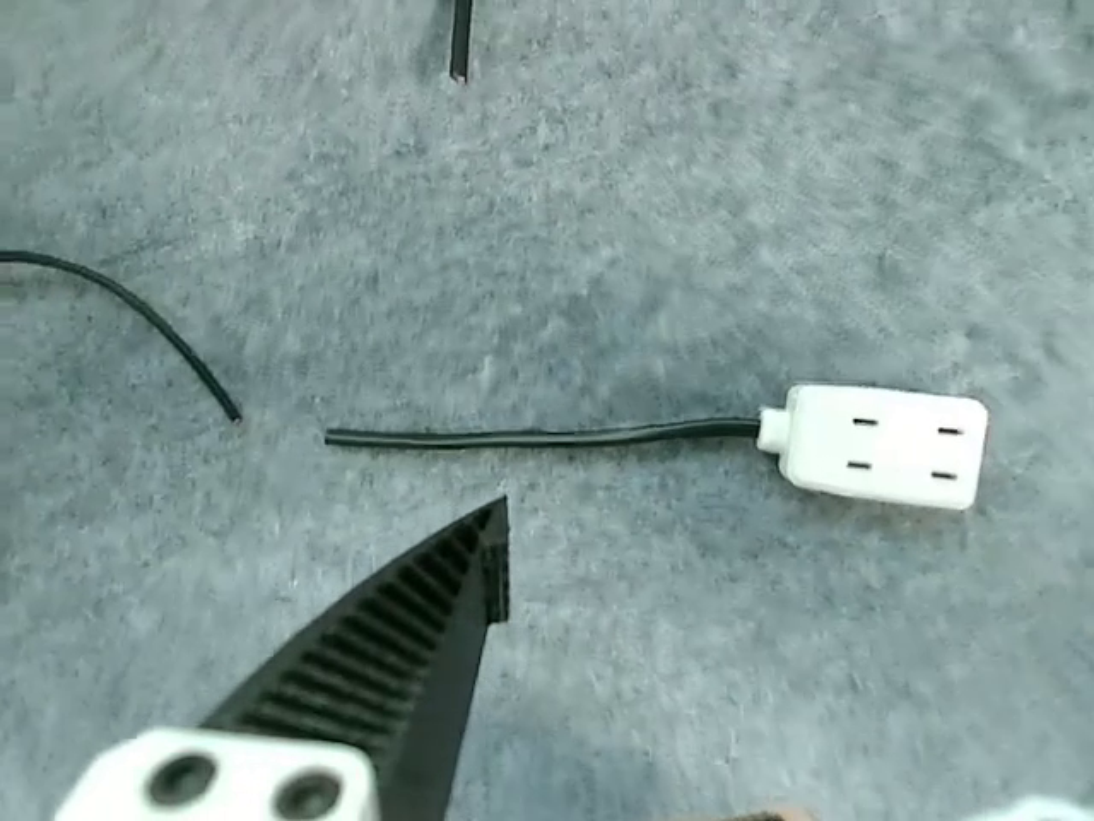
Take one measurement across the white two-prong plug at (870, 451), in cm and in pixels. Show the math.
Real size ≈ 2.9 cm
Endpoints: (865, 498), (877, 389)
Apparent size = sqrt((877 - 865)^2 + (498 - 389)^2) = 110 px
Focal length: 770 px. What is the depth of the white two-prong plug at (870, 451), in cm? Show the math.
Depth = focal length * real size / apparent size = 770 * 2.9 / 110 = 20.3 cm
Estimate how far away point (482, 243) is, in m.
0.233
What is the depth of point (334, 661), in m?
0.094
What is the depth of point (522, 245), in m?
0.232
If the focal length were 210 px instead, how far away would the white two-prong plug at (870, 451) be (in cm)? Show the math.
Depth = focal length * real size / apparent size = 210 * 2.9 / 110 = 5.5 cm
